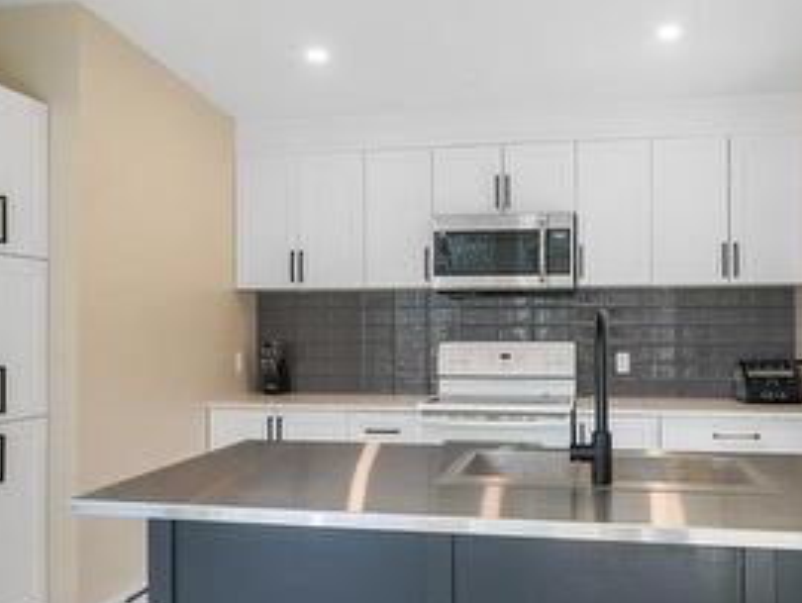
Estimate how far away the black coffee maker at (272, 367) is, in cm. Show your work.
Edges: (273, 339), (275, 395)
Real span ≈ 31.9 cm
Span in the image = √((275 - 273)² + (395 - 339)²) = 56 px
Focal length ≈ 820 px
Depth = focal length × real span / span in the image = 820 × 31.9 / 56 = 467.1 cm
